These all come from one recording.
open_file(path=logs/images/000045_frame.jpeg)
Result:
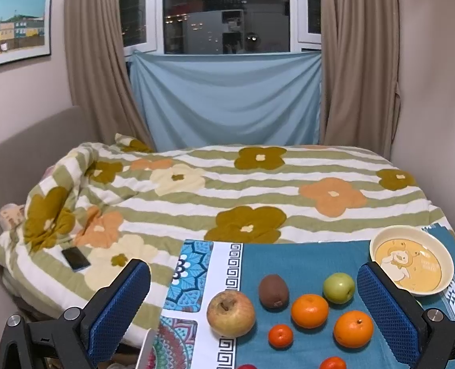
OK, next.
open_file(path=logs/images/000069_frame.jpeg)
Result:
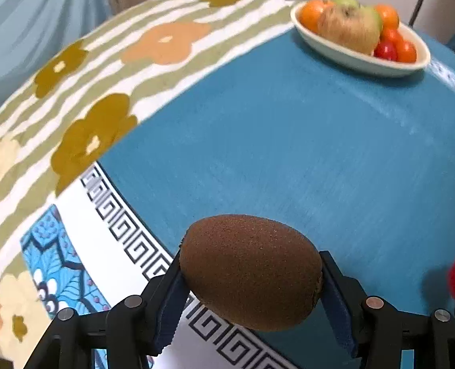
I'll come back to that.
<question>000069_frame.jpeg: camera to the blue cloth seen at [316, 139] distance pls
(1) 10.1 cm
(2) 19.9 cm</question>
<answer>(2) 19.9 cm</answer>
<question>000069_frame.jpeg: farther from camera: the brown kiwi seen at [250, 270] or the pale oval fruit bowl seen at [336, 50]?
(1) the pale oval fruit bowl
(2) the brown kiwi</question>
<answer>(1) the pale oval fruit bowl</answer>
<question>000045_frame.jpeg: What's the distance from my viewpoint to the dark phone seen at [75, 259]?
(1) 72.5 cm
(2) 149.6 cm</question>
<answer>(1) 72.5 cm</answer>
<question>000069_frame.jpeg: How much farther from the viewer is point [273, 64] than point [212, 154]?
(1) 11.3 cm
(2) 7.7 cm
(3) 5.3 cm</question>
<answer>(3) 5.3 cm</answer>
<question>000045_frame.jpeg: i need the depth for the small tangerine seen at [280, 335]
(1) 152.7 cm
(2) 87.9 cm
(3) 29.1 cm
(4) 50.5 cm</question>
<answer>(3) 29.1 cm</answer>
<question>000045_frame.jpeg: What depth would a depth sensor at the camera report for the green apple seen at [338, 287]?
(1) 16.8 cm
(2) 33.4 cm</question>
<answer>(2) 33.4 cm</answer>
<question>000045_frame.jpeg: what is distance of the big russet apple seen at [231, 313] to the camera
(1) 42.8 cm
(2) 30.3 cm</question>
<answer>(2) 30.3 cm</answer>
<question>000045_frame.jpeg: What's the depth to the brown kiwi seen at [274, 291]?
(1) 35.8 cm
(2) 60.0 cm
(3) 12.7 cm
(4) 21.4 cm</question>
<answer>(1) 35.8 cm</answer>
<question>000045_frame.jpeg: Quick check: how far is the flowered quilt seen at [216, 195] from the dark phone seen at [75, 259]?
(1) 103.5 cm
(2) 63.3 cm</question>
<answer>(2) 63.3 cm</answer>
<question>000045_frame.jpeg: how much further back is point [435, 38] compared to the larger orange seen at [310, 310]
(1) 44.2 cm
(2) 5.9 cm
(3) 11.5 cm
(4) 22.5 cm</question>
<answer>(1) 44.2 cm</answer>
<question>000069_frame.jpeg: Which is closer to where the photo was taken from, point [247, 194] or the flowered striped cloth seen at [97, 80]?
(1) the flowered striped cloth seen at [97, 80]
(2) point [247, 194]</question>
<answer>(2) point [247, 194]</answer>
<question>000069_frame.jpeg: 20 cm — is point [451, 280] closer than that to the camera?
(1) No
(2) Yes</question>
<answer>(2) Yes</answer>
